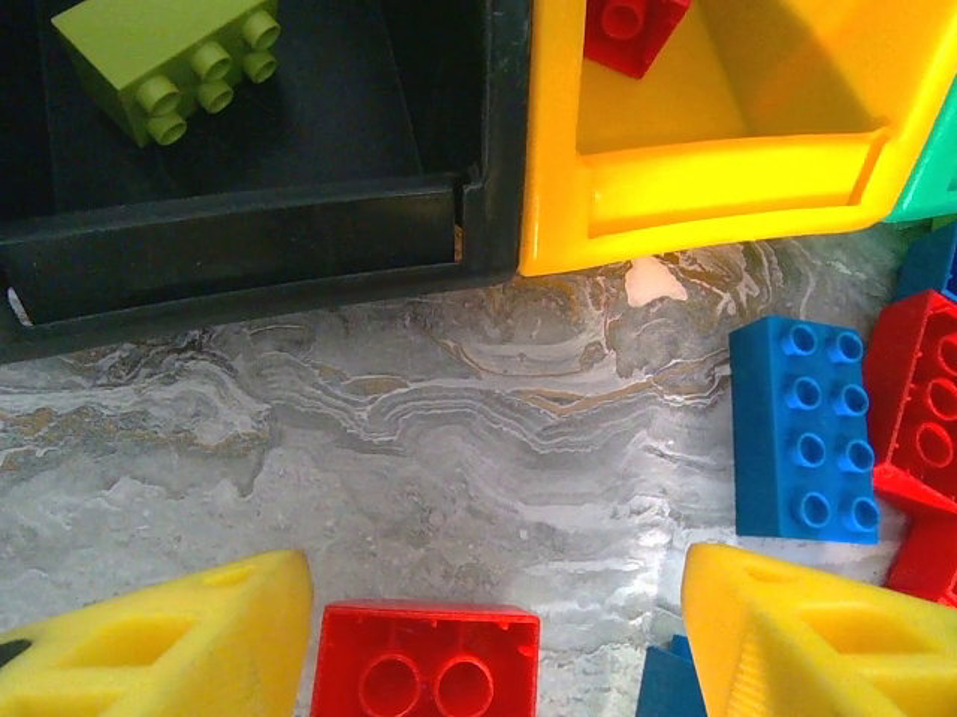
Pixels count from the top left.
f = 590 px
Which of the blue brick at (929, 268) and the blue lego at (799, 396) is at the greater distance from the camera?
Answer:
The blue brick.
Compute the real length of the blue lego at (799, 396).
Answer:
2.4 inches.
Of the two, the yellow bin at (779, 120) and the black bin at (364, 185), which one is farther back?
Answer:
The yellow bin.
